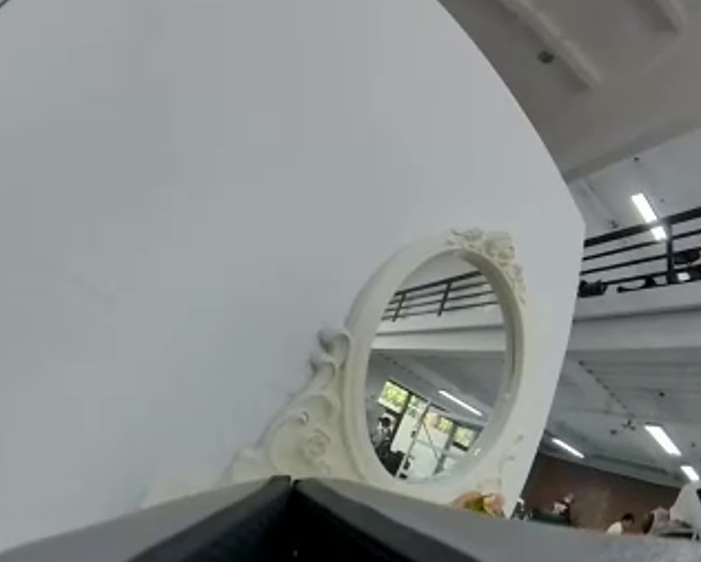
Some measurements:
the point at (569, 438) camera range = 530.5 cm.
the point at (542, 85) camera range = 463.8 cm.
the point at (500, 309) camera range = 92.4 cm.
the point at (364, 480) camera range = 62.4 cm.
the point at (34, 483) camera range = 38.2 cm.
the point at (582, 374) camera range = 366.1 cm.
